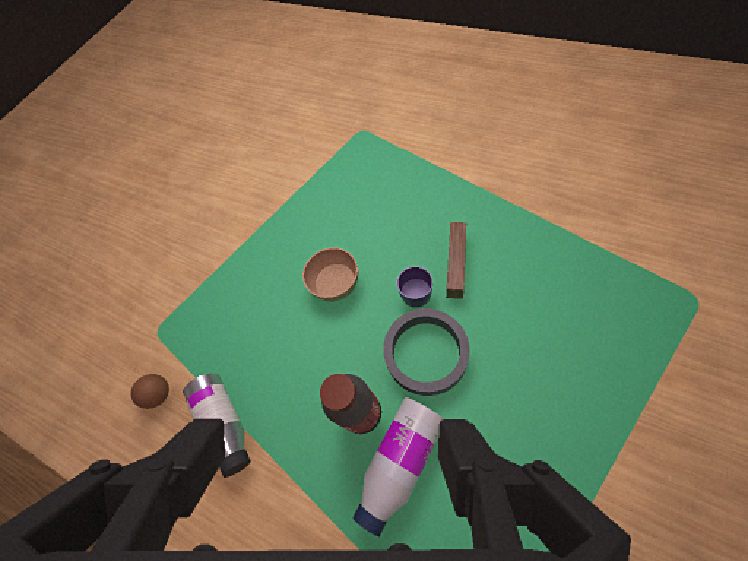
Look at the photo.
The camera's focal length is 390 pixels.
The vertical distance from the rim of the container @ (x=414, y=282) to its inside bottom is 2.8cm.
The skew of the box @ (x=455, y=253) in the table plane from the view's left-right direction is 82 deg.
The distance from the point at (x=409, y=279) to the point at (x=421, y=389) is 14.1cm.
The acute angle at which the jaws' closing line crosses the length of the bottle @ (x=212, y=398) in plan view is 57 deg.
